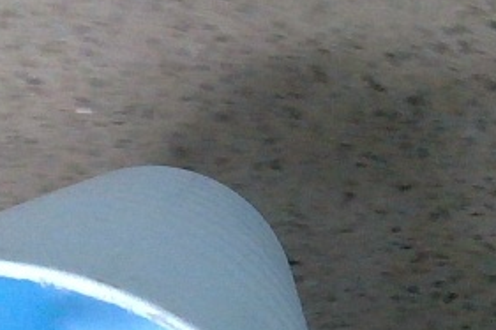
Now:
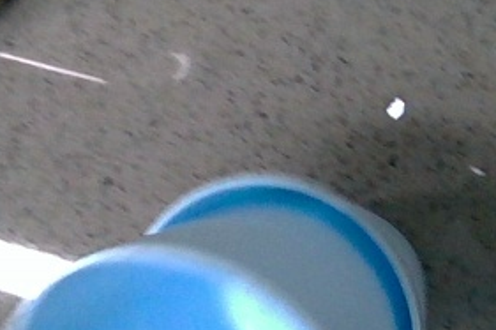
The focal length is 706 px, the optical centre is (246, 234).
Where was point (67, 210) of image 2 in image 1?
out of view
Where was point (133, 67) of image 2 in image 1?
out of view
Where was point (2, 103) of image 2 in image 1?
out of view
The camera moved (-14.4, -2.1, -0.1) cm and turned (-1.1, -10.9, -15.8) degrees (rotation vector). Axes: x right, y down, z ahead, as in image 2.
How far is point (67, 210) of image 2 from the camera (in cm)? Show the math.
In image 1: out of view, so can't triangulate
Depth ≈ 29.7 cm
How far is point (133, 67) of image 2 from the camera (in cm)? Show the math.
In image 1: out of view, so can't triangulate
Depth ≈ 28.3 cm
